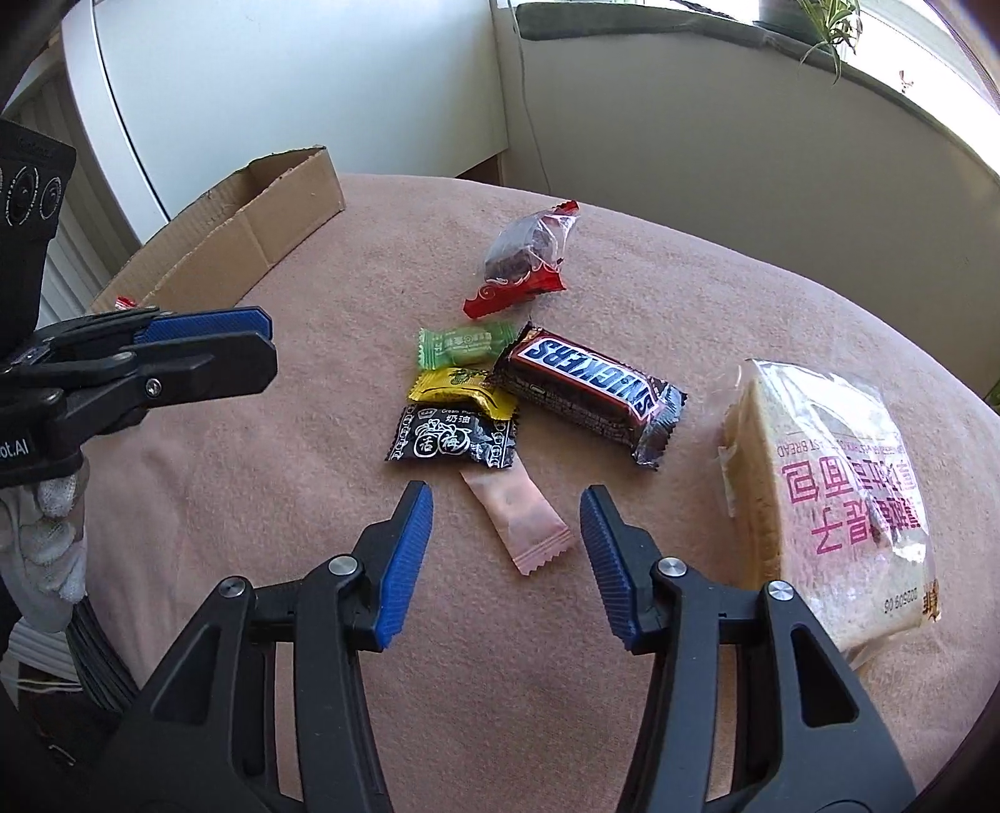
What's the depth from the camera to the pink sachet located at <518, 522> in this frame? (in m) 0.129
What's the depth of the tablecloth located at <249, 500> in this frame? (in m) 0.141
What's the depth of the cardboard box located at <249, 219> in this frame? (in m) 0.215
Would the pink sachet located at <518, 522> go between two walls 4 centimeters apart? yes
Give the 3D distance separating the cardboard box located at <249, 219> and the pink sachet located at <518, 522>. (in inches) 10.7
